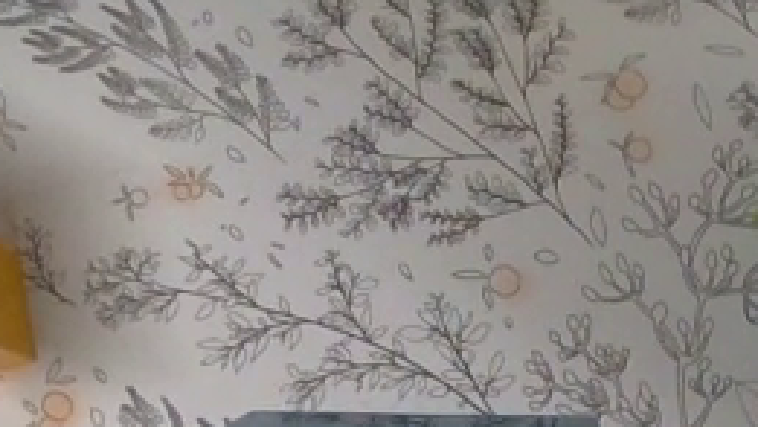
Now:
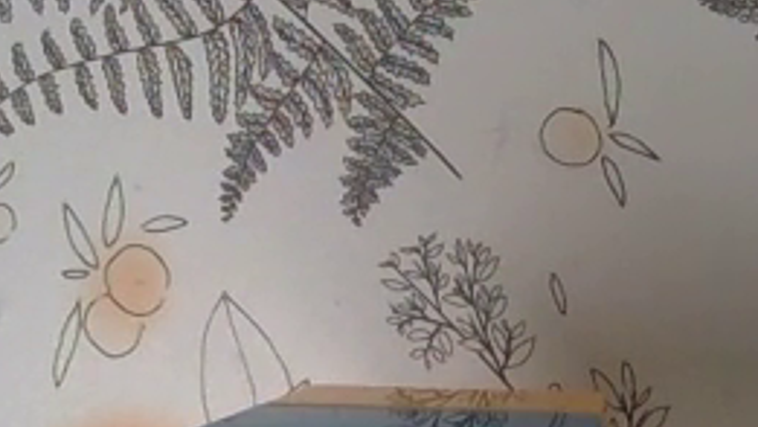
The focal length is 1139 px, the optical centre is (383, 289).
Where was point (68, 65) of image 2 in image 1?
out of view
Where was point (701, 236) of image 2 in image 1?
[50, 156]
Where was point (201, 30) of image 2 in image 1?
out of view
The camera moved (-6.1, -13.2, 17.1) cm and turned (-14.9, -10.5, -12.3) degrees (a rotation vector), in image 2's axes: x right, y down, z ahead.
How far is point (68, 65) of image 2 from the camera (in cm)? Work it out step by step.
Match in image 1: out of view, so can't triangulate
Depth by eye: about 17.1 cm
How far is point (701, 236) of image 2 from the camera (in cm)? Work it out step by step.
Match in image 1: (50, 156)
Lens distortion: small
Corrected for the turn = (50, 156) rotated by (14.9, 10.5, 12.3) degrees = (321, -199)
Disparity in y = -199 - 236 = -435 px
Pixels from centre = -199 - 289 = -488 px
Depth = (focal length * move down - pixels from centre * move ahead) / disparity = (1139 * (-13.2) - (-488) * 17.1) / (-435) = (-15034.8 - (-8344.8)) / (-435) = -6690 / (-435) = 15.4 cm
